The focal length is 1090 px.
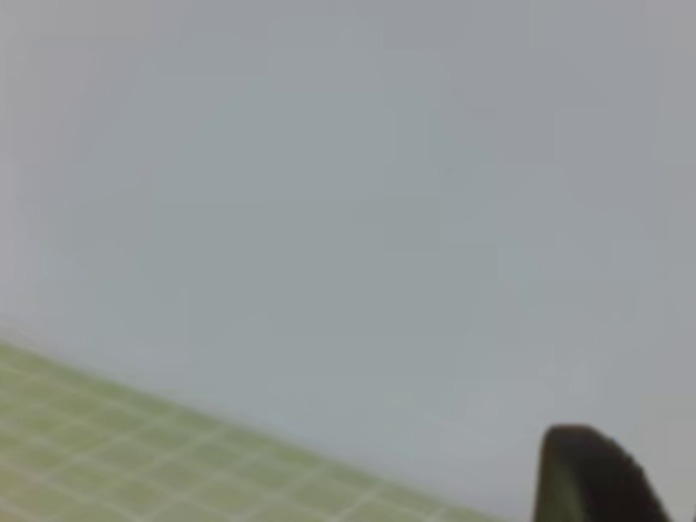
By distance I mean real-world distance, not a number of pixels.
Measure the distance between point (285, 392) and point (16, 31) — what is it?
0.360m

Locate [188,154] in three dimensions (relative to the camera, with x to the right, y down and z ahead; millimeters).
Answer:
(-115, -77, 783)

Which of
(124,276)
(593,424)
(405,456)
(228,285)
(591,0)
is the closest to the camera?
(591,0)

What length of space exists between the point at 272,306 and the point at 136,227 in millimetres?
137

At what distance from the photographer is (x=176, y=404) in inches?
32.96

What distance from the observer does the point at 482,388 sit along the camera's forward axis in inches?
27.36

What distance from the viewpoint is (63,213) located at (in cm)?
87.3

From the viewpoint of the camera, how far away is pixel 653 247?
615 millimetres

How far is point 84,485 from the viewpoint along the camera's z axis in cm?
70.8

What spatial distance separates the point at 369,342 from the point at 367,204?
0.094 metres

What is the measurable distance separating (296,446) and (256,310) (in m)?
0.102

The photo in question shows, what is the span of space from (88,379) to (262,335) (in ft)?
0.594

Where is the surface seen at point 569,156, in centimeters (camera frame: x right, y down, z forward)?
(12.4, -5.9, 62.8)

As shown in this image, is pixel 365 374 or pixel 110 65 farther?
pixel 110 65

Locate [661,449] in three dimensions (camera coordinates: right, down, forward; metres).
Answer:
(0.177, 0.108, 0.640)

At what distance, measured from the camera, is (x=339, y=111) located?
70.4cm

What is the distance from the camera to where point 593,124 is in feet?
2.025

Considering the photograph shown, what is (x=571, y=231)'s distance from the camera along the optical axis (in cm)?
63.8

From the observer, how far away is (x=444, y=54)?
0.655 metres

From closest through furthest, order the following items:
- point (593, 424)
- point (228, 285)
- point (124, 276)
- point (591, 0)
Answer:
point (591, 0)
point (593, 424)
point (228, 285)
point (124, 276)

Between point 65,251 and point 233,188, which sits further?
point 65,251

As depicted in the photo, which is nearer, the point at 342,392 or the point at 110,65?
the point at 342,392

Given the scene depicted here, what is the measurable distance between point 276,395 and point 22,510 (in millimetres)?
203
